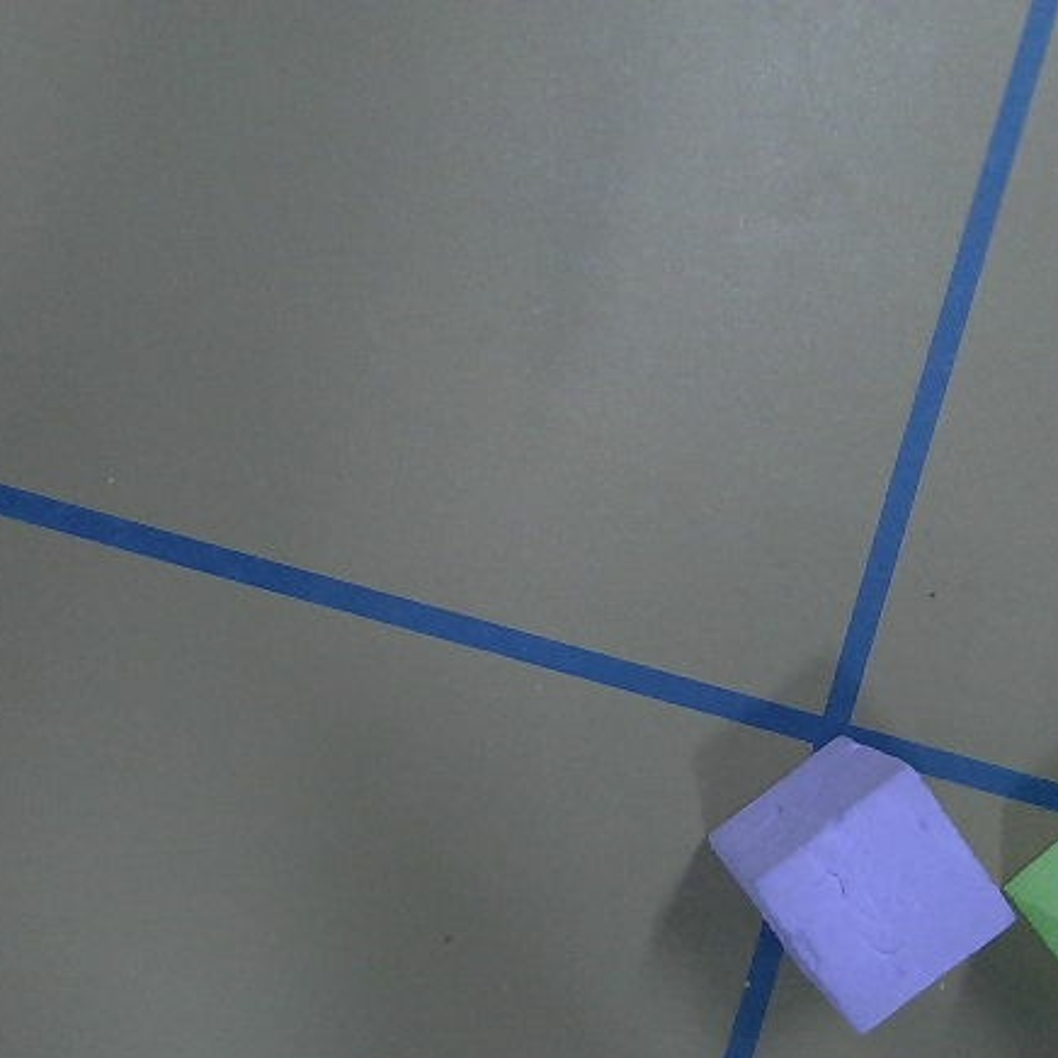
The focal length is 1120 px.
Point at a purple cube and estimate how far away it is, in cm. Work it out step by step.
Position in the image: (877, 896)
Edges: (790, 778), (937, 976)
Apparent size = sqrt((937 - 790)^2 + (976 - 778)^2) = 247 px
Physical size: about 7.5 cm
Depth = focal length * physical size / apparent size = 1120 * 7.5 / 247 = 34.0 cm
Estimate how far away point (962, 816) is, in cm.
39.6
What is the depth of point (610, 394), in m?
0.38
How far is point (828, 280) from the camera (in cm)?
38.9
